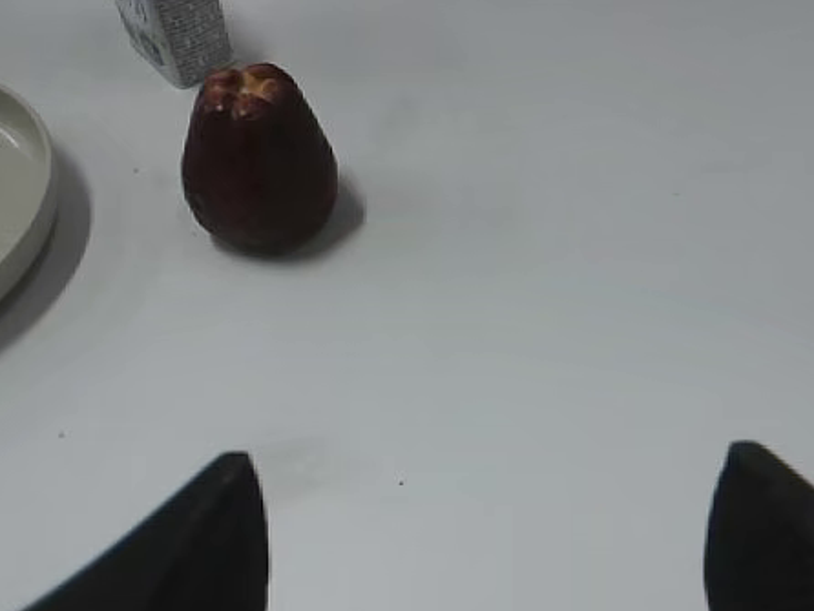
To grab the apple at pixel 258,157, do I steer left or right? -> left
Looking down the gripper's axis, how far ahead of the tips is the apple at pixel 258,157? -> about 0.316 m
